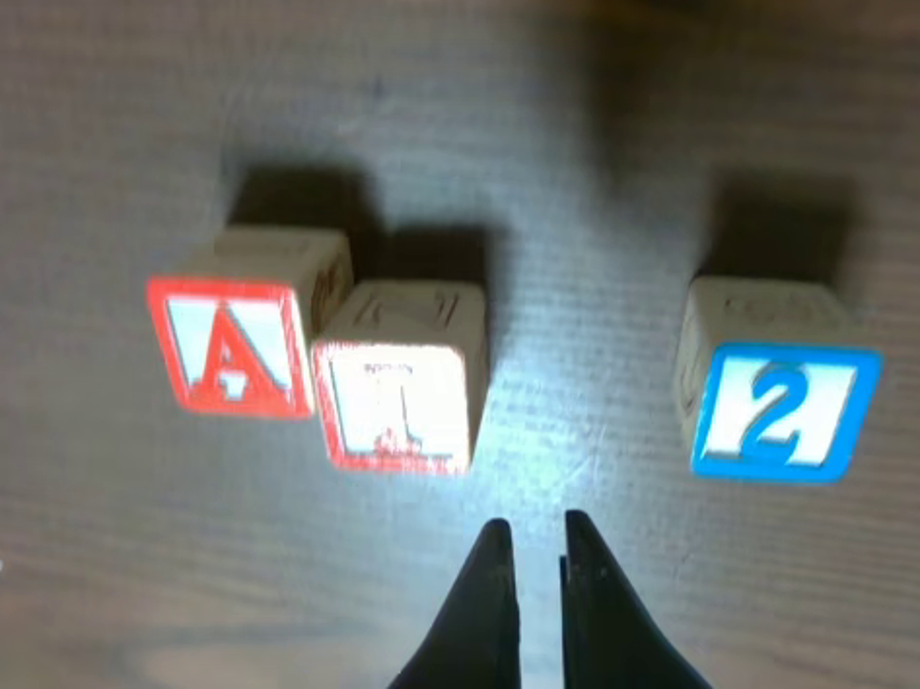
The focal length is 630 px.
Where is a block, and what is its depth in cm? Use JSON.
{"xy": [778, 376], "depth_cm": 11.3}
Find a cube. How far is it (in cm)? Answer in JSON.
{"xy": [401, 341], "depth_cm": 11.9}
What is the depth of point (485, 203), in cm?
13.3
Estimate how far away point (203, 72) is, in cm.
12.6
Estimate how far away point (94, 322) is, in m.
0.156
